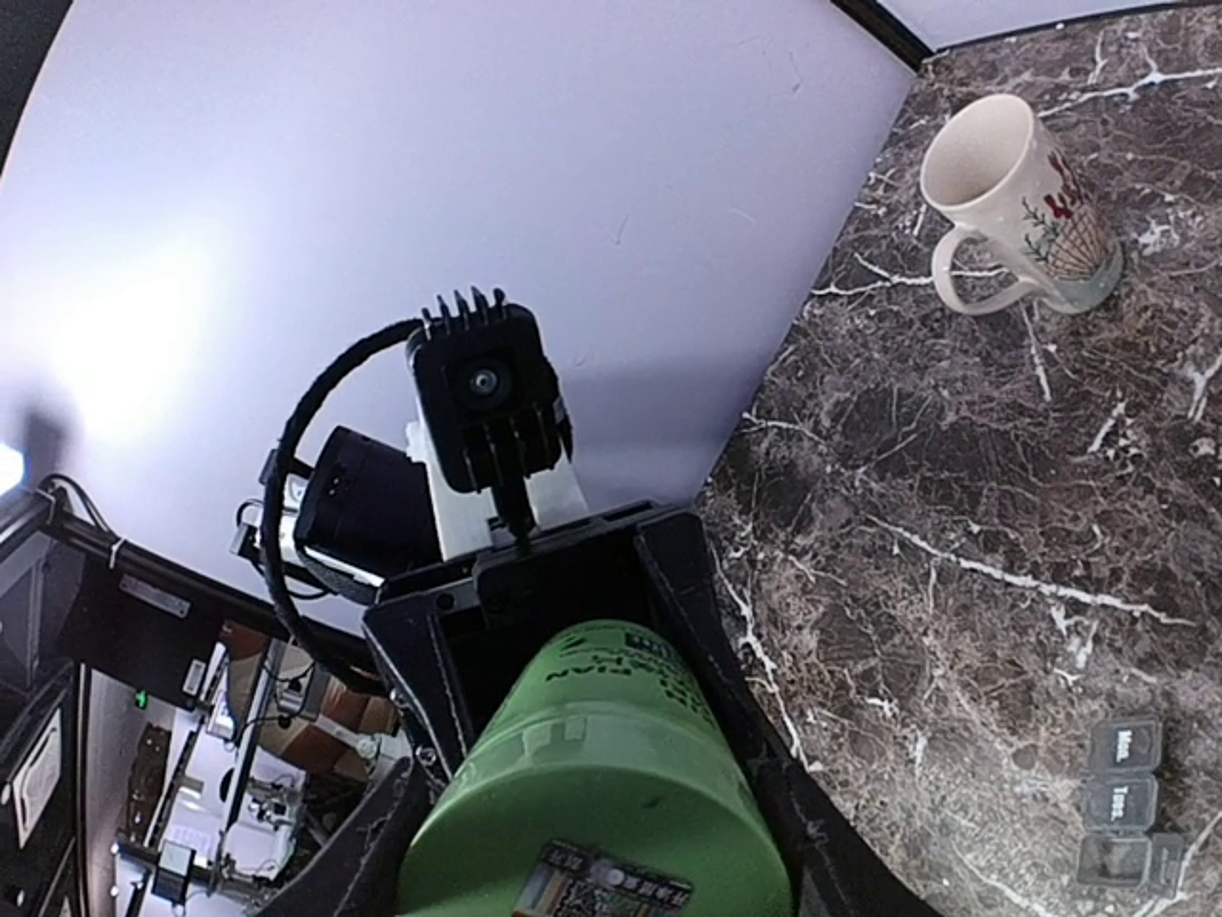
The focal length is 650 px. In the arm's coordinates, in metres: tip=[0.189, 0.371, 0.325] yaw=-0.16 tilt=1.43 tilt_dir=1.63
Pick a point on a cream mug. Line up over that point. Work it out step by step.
Cream mug: at (1003, 186)
Spot straight below the gripper: (1151, 827)
Offset right in the picture ~ 0.140 m (as if seen from straight overhead; perspective puts the point's pixel left of the landing spot)
Offset up in the picture ~ 0.285 m
Picture right, in the arm's axes = (cos(yaw), sin(yaw)) = (cos(-0.16), sin(-0.16)) = (0.987, -0.159)
Picture up, in the arm's axes = (-sin(yaw), cos(yaw)) = (0.159, 0.987)
Move = offset right * picture right + offset up * picture up = 0.140 * (0.987, -0.159) + 0.285 * (0.159, 0.987) = (0.183, 0.259) m
Goal = tip + move = (0.189, 0.371) + (0.183, 0.259) = (0.372, 0.630) m
Length of the move = sqrt(0.183**2 + 0.259**2) = 0.317 m
Lined up before moving (within 0.02 m)? 0.317 >= 0.02, so no
